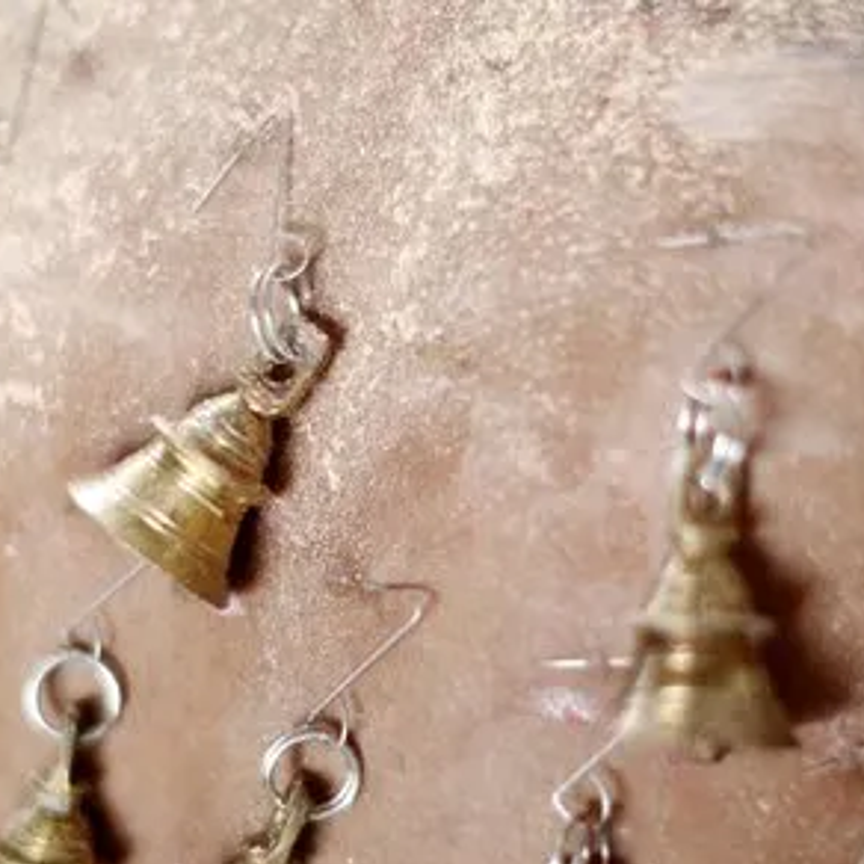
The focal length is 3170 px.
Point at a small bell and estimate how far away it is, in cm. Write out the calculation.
Location: (702, 643)
Endpoints: (690, 468), (705, 761)
Size in pixels = √((705 - 690)² + (761 - 468)²) = 293 px
Actual size ≈ 2.7 cm
Distance from the camera = focal length × actual size / size in pixels = 3170 × 2.7 / 293 = 29.2 cm
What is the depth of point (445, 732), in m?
0.32
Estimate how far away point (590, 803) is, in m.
0.31
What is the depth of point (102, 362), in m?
0.33
